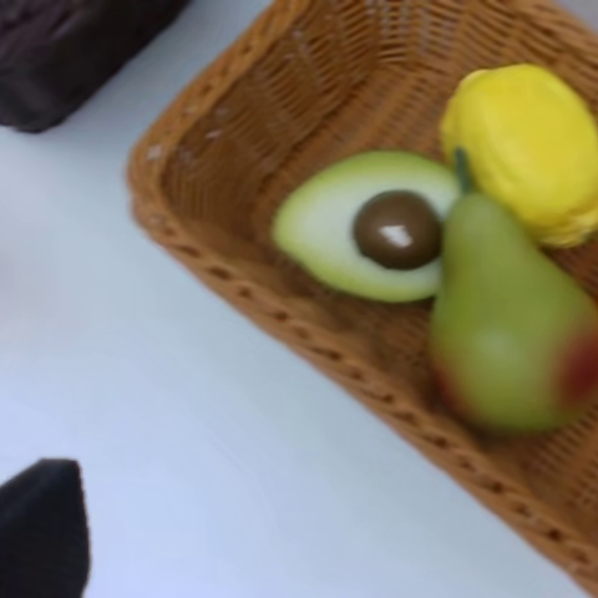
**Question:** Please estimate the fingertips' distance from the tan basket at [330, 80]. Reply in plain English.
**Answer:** 10.8 inches.

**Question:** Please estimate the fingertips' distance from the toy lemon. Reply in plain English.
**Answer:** 8.7 inches.

